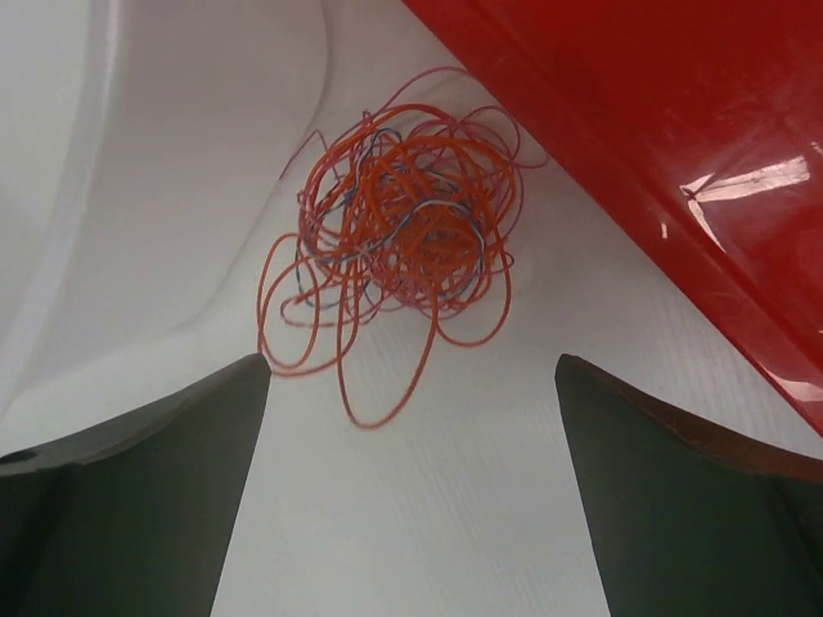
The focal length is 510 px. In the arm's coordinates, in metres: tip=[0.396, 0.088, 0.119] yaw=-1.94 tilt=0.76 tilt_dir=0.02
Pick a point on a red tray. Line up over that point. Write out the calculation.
Red tray: at (678, 108)
Spot straight below the gripper: (495, 299)
Offset right in the picture: about 0.078 m
Offset up in the picture: about 0.089 m
Picture right, in the arm's axes = (cos(yaw), sin(yaw)) = (cos(-1.94), sin(-1.94)) = (-0.361, -0.933)
Picture up, in the arm's axes = (-sin(yaw), cos(yaw)) = (0.933, -0.361)
Move = offset right * picture right + offset up * picture up = 0.078 * (-0.361, -0.933) + 0.089 * (0.933, -0.361) = (0.055, -0.105) m
New position = tip + move = (0.396, 0.088) + (0.055, -0.105) = (0.451, -0.017) m
Length of the move = sqrt(0.055^2 + (-0.105)^2) = 0.119 m
Lined up already (within 0.02 m)? 0.119 >= 0.02, so no
